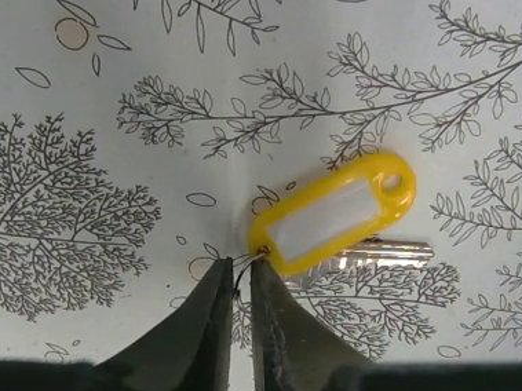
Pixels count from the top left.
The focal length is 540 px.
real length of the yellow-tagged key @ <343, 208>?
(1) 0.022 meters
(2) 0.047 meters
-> (2) 0.047 meters
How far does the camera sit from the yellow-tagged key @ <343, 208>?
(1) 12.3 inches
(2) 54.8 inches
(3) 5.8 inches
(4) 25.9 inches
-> (3) 5.8 inches
